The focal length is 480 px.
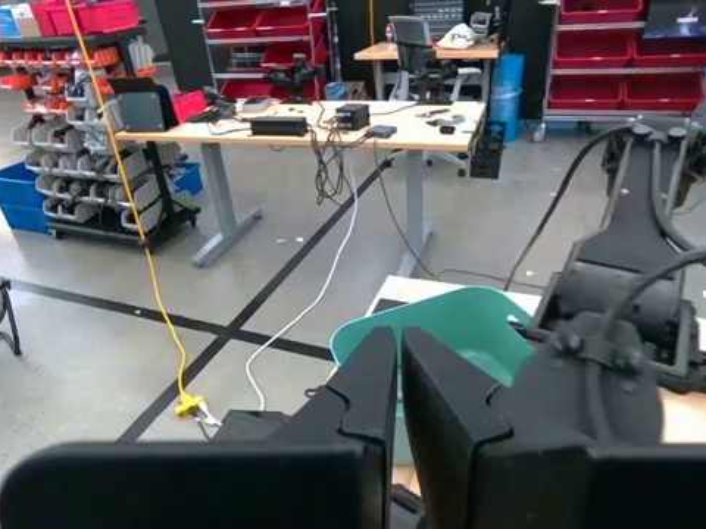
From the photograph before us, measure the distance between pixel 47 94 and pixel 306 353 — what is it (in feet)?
7.256

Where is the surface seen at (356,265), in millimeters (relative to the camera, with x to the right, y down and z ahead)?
(20, 5, 2737)

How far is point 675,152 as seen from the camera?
0.365 meters

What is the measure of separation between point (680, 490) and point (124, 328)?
8.531ft

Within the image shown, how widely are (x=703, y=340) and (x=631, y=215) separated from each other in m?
0.602

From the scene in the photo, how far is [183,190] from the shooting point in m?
3.335

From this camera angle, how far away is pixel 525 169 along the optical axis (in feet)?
12.469

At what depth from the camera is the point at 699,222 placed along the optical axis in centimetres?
288.3

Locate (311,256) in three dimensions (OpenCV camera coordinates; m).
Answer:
(-0.253, -0.048, 2.862)

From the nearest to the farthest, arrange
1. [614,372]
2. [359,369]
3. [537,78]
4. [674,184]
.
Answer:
[359,369] → [614,372] → [674,184] → [537,78]

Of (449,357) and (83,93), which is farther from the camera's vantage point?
(83,93)

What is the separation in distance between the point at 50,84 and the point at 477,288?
9.796 ft

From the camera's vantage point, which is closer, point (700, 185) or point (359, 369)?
point (359, 369)

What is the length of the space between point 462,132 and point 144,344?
1740mm

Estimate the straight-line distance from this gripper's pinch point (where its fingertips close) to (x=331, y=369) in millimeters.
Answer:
1951

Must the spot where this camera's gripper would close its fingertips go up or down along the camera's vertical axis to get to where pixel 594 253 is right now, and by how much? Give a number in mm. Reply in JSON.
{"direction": "up", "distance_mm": 27}

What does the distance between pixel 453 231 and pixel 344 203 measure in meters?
0.860

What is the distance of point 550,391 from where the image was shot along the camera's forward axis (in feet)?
0.652

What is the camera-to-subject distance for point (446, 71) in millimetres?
2511

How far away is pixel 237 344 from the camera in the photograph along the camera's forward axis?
7.199 feet

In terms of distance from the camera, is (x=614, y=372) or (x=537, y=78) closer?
(x=614, y=372)

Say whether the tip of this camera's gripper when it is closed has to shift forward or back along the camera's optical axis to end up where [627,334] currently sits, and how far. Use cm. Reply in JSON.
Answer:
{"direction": "forward", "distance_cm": 10.8}

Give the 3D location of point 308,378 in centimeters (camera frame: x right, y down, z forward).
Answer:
(-18.6, 47.2, 196.6)

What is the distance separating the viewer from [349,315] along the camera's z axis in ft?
7.687

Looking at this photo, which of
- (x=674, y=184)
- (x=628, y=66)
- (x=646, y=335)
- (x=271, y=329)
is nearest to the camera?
(x=646, y=335)

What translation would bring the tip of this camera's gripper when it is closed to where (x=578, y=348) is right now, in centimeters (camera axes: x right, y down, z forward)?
(8.9, 1.7, 9.9)

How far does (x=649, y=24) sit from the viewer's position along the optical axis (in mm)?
3667
